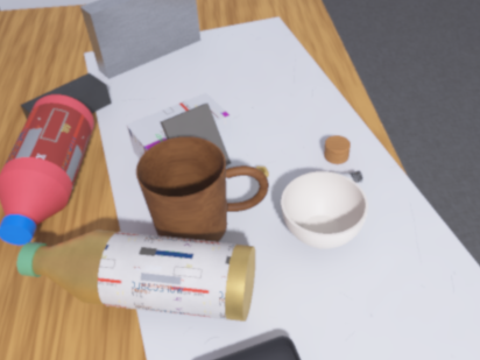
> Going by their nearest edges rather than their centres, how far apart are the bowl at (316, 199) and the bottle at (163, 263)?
42 mm
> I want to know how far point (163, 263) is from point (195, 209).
59 mm
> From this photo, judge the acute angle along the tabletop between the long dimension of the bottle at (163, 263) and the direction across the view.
11 deg
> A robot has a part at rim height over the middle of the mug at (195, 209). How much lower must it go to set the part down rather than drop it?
81 mm
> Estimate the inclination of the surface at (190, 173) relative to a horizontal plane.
87 deg
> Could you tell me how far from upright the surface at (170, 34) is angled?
0 deg
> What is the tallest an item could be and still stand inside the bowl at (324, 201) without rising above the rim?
42 mm
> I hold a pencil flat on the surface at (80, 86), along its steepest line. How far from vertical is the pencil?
90 deg
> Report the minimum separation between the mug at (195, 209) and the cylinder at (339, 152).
108 mm
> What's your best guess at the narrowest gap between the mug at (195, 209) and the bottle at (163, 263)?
12 mm
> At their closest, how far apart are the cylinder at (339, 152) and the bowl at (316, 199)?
61 mm
